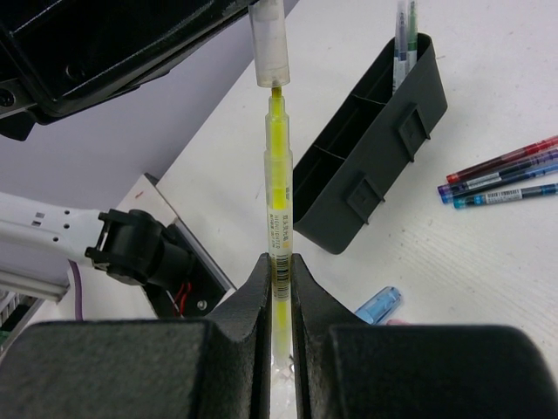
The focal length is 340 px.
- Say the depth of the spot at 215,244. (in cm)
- 53.0cm, roughly.
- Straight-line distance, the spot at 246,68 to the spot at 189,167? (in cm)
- They're about 25.6cm apart.
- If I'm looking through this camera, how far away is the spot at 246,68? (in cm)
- About 73.7cm.
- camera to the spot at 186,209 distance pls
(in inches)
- About 24.0in.
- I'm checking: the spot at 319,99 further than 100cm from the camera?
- no
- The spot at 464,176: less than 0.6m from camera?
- yes
